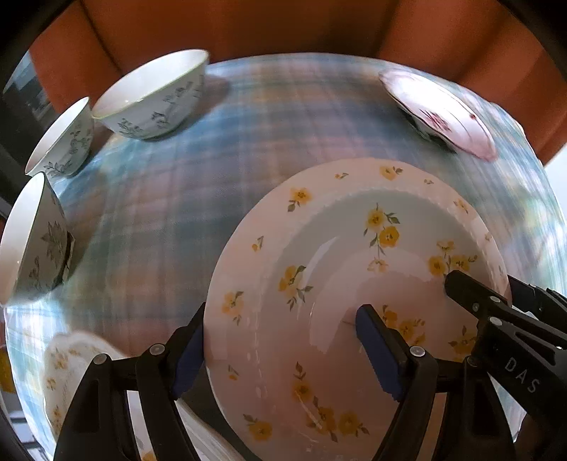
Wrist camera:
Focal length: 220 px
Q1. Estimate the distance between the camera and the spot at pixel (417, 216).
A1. Depth: 11.7 cm.

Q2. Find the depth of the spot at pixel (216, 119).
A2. The spot at pixel (216, 119) sits about 18.8 cm away.

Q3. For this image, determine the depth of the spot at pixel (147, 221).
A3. Maybe 14.7 cm.

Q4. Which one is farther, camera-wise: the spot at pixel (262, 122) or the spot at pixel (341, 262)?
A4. The more distant is the spot at pixel (262, 122).

